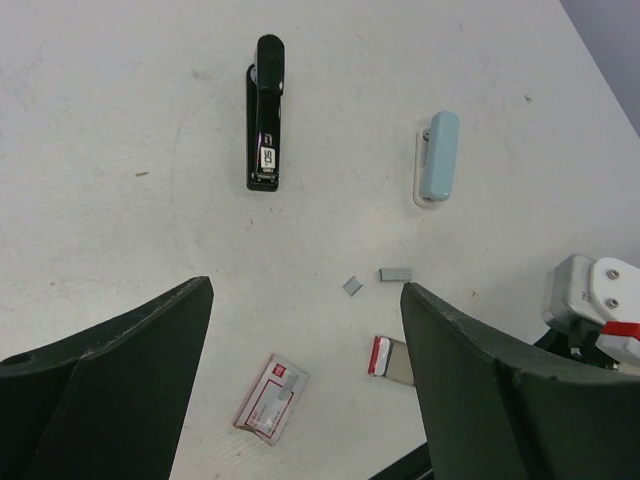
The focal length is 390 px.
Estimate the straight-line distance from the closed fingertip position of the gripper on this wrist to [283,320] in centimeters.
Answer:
23.5

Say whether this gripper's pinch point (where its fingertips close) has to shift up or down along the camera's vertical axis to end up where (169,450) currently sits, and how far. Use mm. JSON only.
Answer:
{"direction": "down", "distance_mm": 42}

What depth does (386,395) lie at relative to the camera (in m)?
0.385

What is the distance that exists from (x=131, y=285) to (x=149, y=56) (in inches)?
9.51

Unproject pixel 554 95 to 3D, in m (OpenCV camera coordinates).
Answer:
(0.351, -0.221, 0.577)

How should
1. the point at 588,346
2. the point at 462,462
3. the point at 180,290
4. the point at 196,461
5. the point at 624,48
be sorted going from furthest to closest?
the point at 624,48 > the point at 196,461 > the point at 588,346 > the point at 180,290 > the point at 462,462

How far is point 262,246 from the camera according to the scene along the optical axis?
389 millimetres

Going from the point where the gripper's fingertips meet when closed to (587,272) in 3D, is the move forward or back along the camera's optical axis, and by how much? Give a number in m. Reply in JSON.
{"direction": "forward", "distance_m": 0.066}

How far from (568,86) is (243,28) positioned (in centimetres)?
48.9

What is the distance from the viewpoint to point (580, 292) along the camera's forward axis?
207 mm

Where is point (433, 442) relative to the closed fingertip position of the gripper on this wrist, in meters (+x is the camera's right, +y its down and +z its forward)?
(0.037, 0.037, -0.042)

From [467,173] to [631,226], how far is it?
273 mm

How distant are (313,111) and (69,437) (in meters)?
0.424

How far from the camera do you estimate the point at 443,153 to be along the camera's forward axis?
429 mm

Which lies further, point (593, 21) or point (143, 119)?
point (593, 21)

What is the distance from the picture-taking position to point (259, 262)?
0.384 metres

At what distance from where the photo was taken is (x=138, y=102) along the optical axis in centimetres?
39.1

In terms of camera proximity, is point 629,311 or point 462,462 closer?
point 462,462

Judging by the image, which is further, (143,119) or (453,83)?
(453,83)

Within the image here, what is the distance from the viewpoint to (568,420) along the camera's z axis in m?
0.051

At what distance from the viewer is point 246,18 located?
0.456 meters

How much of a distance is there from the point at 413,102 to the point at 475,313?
268 millimetres

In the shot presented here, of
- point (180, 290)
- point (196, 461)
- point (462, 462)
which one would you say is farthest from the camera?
point (196, 461)

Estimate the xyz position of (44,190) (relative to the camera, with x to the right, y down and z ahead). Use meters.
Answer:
(-0.243, -0.048, 0.345)

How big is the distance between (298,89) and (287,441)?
0.367 metres

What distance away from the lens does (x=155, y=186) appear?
374 millimetres

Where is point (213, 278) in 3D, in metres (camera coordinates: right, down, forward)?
(-0.098, 0.032, 0.367)
